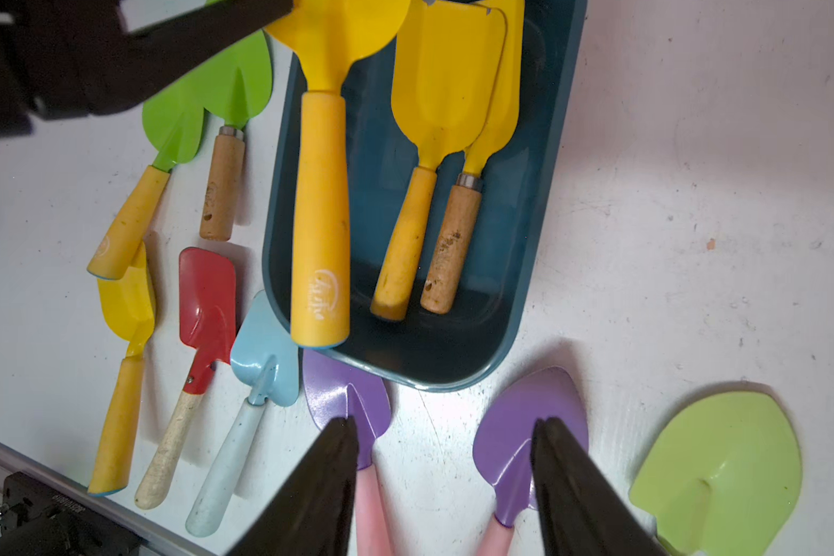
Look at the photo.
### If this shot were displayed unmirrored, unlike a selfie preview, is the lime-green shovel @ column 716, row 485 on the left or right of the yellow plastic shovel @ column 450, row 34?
right

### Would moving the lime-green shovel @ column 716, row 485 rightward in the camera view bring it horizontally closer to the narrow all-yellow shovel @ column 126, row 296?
no

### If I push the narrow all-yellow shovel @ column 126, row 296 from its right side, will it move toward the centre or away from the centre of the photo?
away from the centre

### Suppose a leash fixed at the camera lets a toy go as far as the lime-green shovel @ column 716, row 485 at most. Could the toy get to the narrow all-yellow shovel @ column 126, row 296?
no

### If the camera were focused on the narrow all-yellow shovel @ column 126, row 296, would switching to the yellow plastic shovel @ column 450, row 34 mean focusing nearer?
yes

